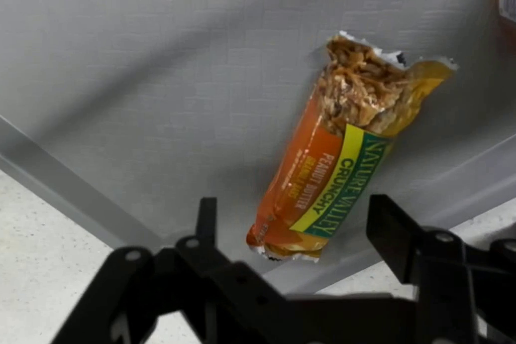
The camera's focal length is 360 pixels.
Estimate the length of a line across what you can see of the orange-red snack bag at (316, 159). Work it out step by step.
Real size ≈ 12.3 cm
Edges: (252, 248), (393, 53)
Apparent size = sqrt((393 - 252)^2 + (248 - 53)^2) = 241 px
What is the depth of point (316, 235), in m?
0.193
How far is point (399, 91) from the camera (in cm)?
15.0
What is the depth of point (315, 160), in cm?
16.6
